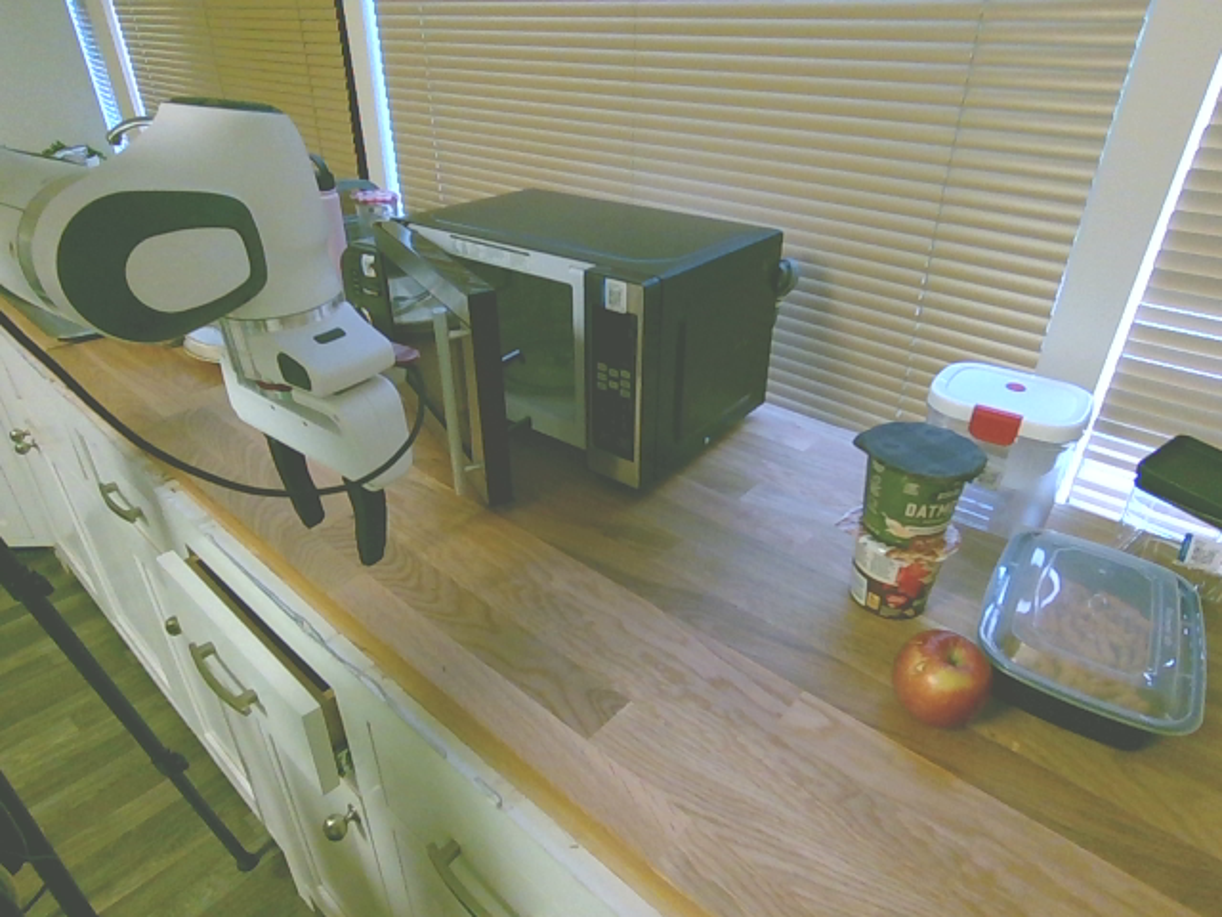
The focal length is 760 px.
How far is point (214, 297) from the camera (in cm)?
44.5
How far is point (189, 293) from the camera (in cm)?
43.3
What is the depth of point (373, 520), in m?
0.60
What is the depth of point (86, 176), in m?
0.41
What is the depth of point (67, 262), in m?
0.40
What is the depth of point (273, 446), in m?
0.63
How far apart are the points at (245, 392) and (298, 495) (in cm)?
9.8
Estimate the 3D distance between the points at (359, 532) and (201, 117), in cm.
30.2
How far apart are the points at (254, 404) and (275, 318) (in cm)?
12.5
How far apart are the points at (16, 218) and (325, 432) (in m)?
0.21
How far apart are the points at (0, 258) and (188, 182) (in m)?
0.12
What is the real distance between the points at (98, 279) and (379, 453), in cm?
19.0
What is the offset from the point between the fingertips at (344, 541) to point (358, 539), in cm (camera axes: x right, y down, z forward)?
2.7, -0.7, -4.6
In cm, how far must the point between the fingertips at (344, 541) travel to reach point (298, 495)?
5.5
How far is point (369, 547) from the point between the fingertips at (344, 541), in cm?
5.5
